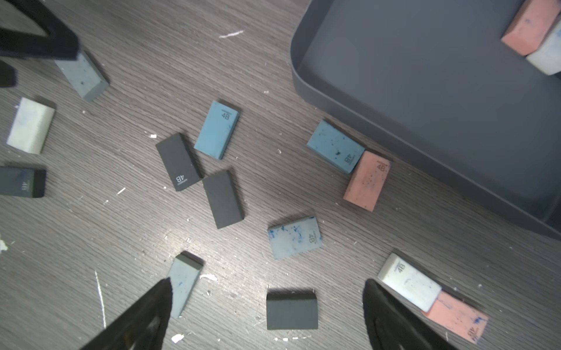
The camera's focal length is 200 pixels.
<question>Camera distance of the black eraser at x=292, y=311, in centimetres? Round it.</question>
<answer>17cm</answer>
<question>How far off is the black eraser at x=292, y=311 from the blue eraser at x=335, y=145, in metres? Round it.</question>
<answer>0.14m</answer>
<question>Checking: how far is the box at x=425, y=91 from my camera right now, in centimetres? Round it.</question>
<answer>17cm</answer>
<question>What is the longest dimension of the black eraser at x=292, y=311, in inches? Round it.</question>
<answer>2in</answer>
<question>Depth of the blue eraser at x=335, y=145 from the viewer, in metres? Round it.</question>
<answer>0.17m</answer>
